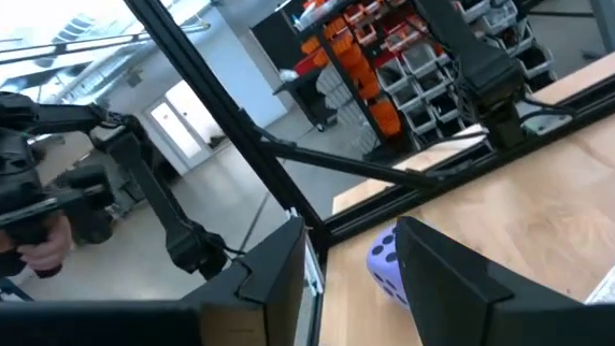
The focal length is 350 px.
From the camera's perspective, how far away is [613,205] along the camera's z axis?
1.212ft

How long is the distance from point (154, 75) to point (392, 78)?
4159 mm

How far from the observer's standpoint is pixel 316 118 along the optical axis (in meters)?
4.35

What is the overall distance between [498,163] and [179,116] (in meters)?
5.49

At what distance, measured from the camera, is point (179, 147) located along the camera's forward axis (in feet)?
18.36

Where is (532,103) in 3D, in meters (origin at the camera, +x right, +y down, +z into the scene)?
(0.369, -0.114, 0.557)

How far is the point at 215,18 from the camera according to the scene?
504.9cm

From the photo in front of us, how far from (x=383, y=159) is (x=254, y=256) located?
2.65 m

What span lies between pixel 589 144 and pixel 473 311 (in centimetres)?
54.2

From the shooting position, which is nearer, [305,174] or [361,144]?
[361,144]

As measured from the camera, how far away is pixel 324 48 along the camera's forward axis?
7.856 ft

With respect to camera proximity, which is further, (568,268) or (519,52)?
(519,52)

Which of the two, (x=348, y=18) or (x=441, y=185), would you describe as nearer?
(x=441, y=185)

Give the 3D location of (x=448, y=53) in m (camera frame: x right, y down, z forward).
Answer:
(0.219, -0.185, 0.530)

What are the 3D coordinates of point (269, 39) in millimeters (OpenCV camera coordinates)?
(-493, -1741, 4526)

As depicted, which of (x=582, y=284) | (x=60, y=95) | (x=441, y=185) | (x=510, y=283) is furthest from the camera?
(x=60, y=95)

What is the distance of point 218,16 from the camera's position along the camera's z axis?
198.42 inches

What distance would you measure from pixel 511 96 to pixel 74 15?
4.59 metres

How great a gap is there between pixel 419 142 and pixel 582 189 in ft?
6.00

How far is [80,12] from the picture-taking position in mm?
3789

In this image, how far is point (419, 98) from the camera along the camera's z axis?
6.759ft

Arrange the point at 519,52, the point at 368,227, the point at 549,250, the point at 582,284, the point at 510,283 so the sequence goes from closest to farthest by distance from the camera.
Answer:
the point at 510,283 → the point at 582,284 → the point at 549,250 → the point at 368,227 → the point at 519,52

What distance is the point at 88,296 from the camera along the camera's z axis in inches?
163.67
